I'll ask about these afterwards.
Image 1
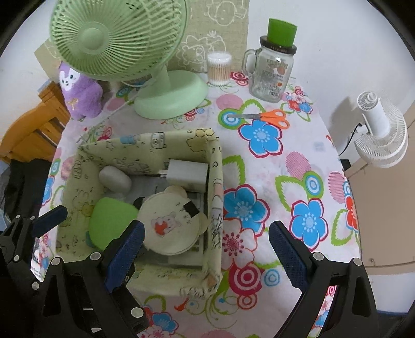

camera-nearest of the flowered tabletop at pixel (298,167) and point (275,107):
The flowered tabletop at pixel (298,167).
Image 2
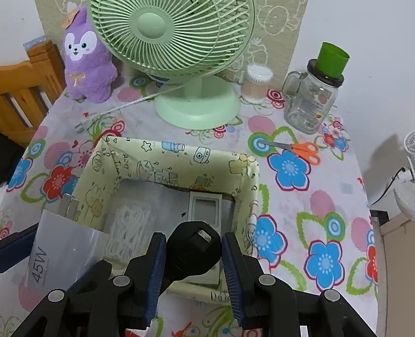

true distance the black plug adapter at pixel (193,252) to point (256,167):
5.9 inches.
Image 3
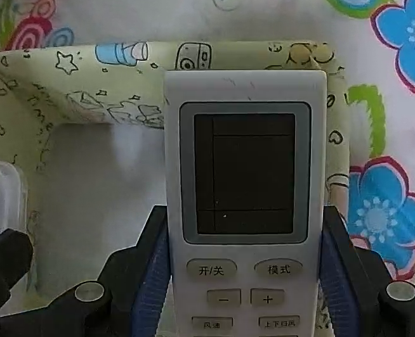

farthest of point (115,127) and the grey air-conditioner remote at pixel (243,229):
Point (115,127).
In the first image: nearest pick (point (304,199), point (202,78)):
Point (304,199).
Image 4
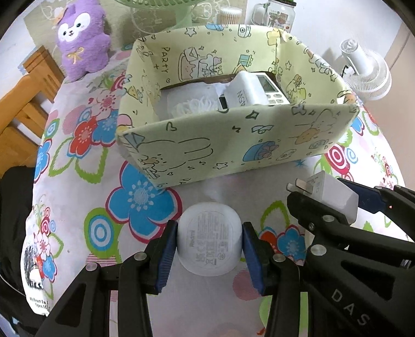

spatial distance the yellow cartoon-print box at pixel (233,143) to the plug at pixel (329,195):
3.0 inches.
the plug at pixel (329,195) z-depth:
3.6 inches.
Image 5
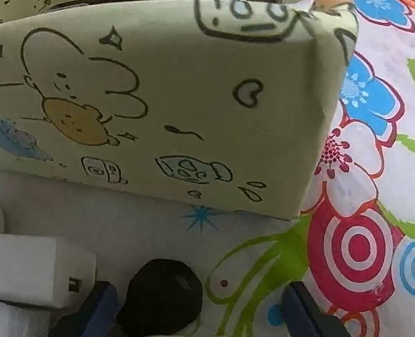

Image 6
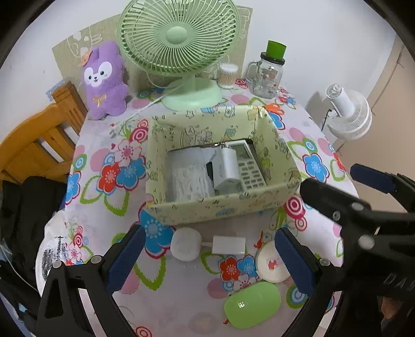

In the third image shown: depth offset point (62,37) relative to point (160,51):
5.3 inches.
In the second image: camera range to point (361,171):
29.0 inches.
